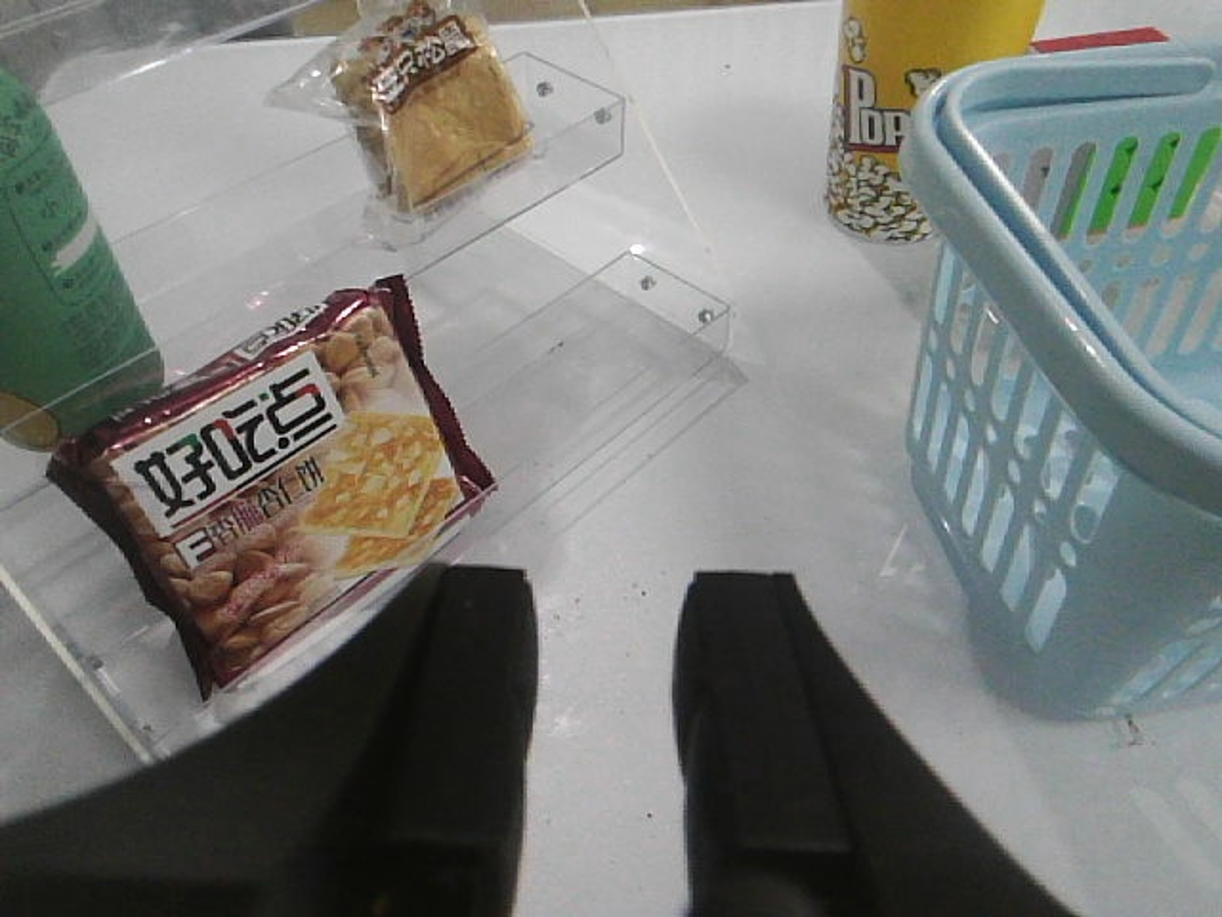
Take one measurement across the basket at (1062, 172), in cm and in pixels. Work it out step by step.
Physical size ≈ 26.2 cm
Edges: (1061, 54), (1061, 713)
Apparent size = 713 − 54 = 659 px
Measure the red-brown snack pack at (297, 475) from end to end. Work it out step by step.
Physical size ≈ 13.9 cm
Edges: (133, 569), (444, 393)
Apparent size = √((444 − 133)² + (569 − 393)²) = 357 px
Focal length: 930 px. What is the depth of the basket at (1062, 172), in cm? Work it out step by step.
Distance from the camera = focal length × physical size ÷ apparent size = 930 × 26.2 ÷ 659 = 37.0 cm
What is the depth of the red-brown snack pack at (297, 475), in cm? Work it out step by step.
Distance from the camera = focal length × physical size ÷ apparent size = 930 × 13.9 ÷ 357 = 36.2 cm
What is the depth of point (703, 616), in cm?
10.3
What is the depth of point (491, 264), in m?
0.602
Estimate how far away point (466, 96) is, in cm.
43.3
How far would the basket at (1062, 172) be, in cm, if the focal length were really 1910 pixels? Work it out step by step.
Distance from the camera = focal length × physical size ÷ apparent size = 1910 × 26.2 ÷ 659 = 75.9 cm
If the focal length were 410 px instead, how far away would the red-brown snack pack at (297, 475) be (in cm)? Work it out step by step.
Distance from the camera = focal length × physical size ÷ apparent size = 410 × 13.9 ÷ 357 = 16.0 cm
